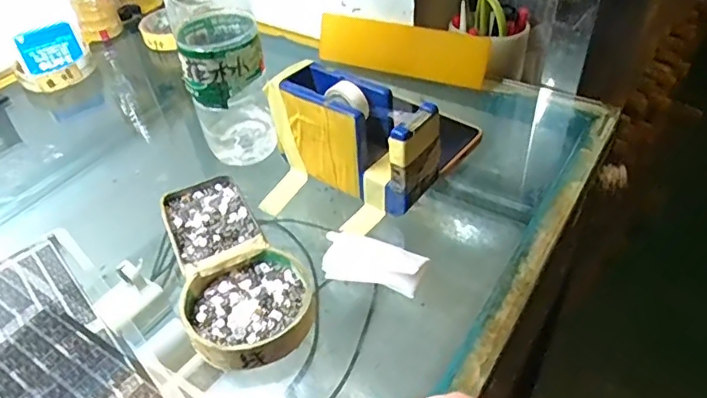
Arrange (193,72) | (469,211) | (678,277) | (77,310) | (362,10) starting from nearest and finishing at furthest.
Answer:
(77,310), (193,72), (362,10), (469,211), (678,277)

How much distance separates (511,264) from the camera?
379mm

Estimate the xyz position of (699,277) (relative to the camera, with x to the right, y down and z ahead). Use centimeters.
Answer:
(79.1, 18.0, 122.1)

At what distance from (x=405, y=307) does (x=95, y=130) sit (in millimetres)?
526

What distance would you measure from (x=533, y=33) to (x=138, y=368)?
0.50m

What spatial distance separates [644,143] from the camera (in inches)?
40.13

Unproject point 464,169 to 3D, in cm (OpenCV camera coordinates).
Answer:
(14.4, -3.8, 69.5)

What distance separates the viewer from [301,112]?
0.41 metres

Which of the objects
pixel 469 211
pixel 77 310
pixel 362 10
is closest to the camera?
pixel 77 310

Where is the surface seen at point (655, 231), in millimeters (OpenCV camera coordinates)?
(667, 71, 1181)

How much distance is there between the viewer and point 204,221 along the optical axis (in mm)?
406

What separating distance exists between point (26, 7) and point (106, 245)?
0.30 metres

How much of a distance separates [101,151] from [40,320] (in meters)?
0.49

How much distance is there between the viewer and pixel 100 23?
67.9 centimetres

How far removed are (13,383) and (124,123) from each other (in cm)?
52.9

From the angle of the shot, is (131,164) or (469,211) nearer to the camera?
(469,211)

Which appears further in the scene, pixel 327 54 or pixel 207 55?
pixel 327 54

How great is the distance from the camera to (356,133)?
15.19 inches

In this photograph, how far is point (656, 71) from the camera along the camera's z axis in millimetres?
1159

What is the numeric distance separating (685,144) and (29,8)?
3.629 ft

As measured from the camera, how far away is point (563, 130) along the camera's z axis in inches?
21.23

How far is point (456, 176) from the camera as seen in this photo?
0.69 metres
